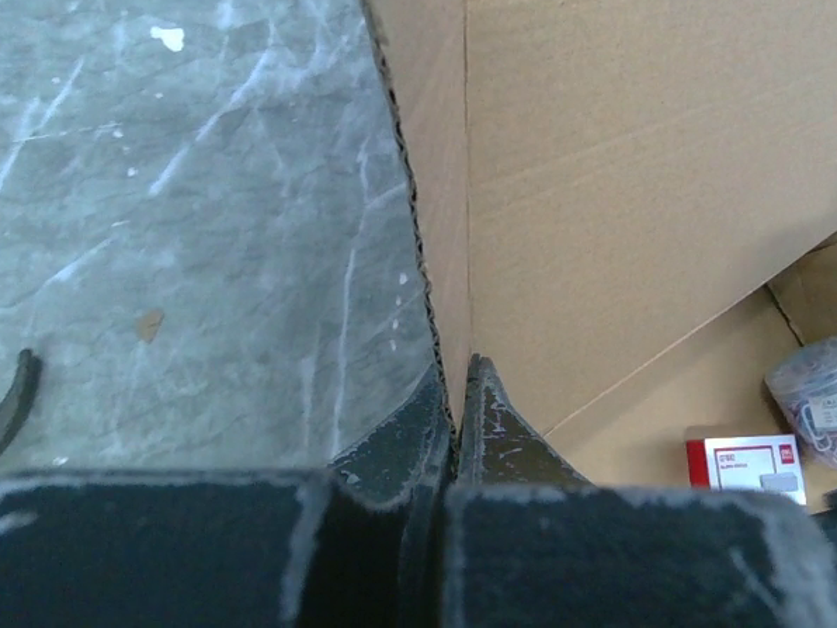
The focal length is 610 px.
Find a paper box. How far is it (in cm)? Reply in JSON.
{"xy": [676, 108], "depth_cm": 17.6}
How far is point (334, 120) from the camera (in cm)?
26.9
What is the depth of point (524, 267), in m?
0.17
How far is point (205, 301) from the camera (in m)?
0.23
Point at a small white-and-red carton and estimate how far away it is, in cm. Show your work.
Location: (737, 462)
Edge pixels: (688, 461), (801, 470)
Span in pixels = √((801 - 688)² + (470 - 461)²) = 113 px
Physical span ≈ 5.6 cm
Distance = focal length × physical span / span in pixels = 610 × 5.6 / 113 = 30.2 cm
